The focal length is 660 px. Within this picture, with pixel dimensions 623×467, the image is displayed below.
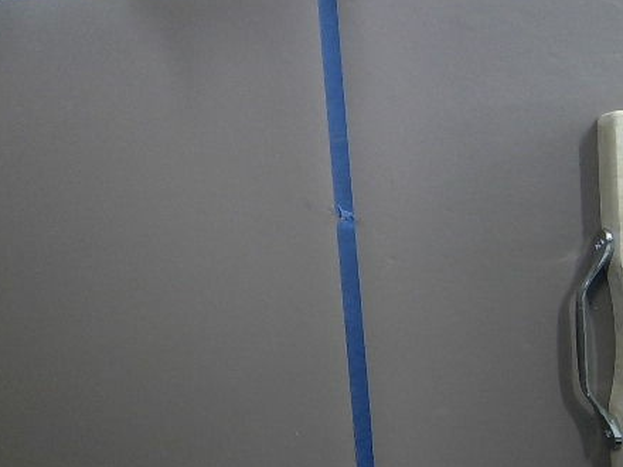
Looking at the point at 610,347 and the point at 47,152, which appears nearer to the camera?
the point at 47,152

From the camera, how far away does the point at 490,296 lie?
0.362 meters

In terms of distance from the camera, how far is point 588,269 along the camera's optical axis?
364 mm

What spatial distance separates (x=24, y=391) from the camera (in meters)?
0.343

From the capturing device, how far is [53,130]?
34.4cm

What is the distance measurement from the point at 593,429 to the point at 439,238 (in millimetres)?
137

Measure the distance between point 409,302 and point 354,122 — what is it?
101 mm

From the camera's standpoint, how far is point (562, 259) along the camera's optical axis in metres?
0.365

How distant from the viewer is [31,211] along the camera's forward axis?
0.343 meters

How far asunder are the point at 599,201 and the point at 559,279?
0.156 ft

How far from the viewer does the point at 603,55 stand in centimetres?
36.7

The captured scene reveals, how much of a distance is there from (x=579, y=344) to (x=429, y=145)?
13.6 centimetres

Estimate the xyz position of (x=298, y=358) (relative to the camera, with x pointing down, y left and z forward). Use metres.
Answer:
(0.068, 0.007, 0.354)

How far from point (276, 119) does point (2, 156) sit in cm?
14.6

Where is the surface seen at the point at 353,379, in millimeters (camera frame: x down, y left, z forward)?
(80, -23, 357)

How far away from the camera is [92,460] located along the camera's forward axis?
1.135 feet

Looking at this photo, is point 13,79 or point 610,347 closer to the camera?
point 13,79

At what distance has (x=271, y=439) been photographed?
0.353 meters

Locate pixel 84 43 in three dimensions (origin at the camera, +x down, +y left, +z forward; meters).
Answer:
(-0.100, 0.119, 0.345)

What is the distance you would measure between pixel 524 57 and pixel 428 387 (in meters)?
0.186
